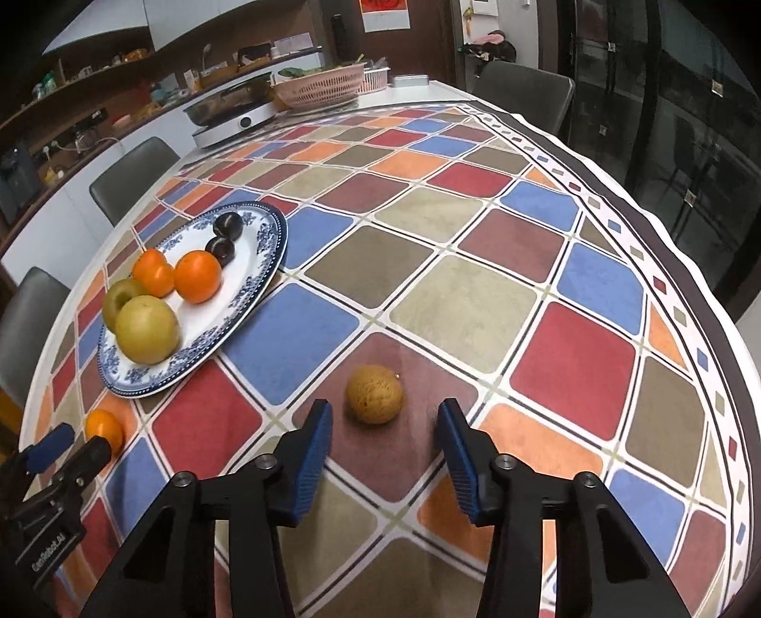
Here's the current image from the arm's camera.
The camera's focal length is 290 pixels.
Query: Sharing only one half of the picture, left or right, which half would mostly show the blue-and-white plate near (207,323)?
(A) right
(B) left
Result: (B) left
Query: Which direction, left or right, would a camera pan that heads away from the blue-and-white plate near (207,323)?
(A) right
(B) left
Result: (A) right
